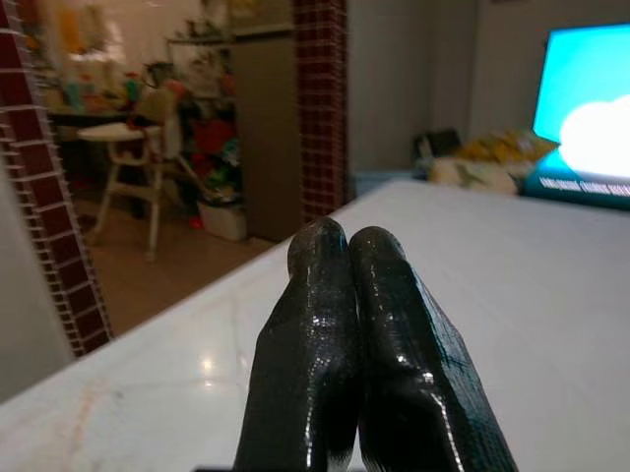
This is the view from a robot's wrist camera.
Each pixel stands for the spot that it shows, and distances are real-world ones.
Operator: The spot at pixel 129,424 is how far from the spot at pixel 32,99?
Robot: It's about 54.8 cm.
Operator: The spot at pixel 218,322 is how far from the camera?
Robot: 37.3 cm from the camera.
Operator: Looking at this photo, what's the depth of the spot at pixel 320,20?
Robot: It's roughly 117.8 cm from the lens.
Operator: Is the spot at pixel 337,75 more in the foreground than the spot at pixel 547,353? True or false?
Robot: false
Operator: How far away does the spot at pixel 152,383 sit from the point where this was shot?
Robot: About 30.1 cm from the camera.
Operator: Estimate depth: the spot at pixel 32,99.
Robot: That's 59.3 cm.
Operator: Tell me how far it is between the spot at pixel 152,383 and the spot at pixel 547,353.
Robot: Best guess: 31.5 cm.
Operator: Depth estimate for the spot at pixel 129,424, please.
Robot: The depth is 26.6 cm.
